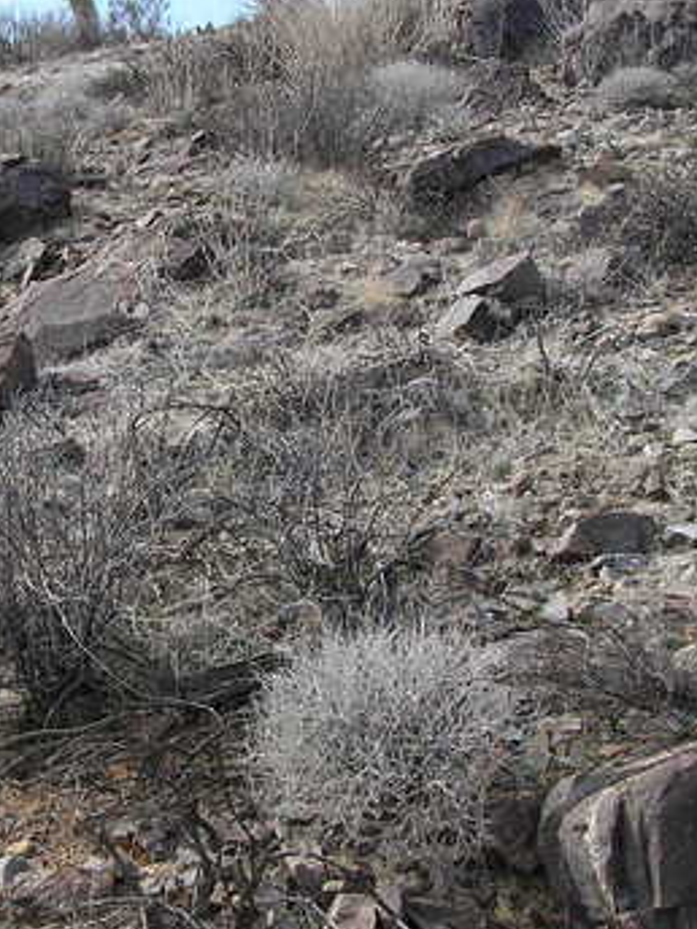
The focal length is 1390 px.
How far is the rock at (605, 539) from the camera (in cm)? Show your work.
Edges: (555, 543), (658, 530)
Real size ~ 29.6 cm
Apparent size = sqrt((658 - 555)**2 + (543 - 530)**2) = 104 px
Distance from the camera = focal length * real size / apparent size = 1390 * 29.6 / 104 = 395.6 cm
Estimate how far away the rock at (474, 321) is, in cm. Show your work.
Edges: (437, 320), (513, 326)
Real size ~ 30.7 cm
Apparent size = sqrt((513 - 437)**2 + (326 - 320)**2) = 76 px
Distance from the camera = focal length * real size / apparent size = 1390 * 30.7 / 76 = 561.5 cm
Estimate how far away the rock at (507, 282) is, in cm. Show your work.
Edges: (455, 290), (545, 279)
Real size ~ 37.2 cm
Apparent size = sqrt((545 - 455)**2 + (290 - 279)**2) = 91 px
Distance from the camera = focal length * real size / apparent size = 1390 * 37.2 / 91 = 568.2 cm
